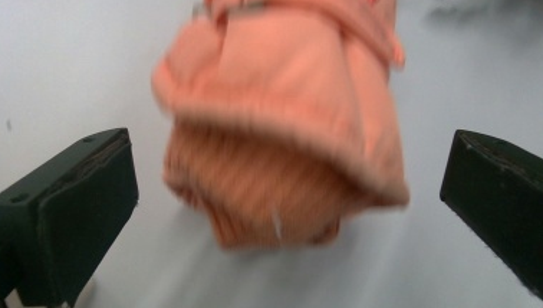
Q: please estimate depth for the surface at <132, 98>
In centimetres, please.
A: 18.9
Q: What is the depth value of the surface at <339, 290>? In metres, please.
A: 0.157
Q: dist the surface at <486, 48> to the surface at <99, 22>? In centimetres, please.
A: 27.0
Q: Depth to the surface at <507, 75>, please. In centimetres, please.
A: 21.1
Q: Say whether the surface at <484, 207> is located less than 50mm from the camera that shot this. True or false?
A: False.
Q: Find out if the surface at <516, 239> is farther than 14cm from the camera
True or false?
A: False.
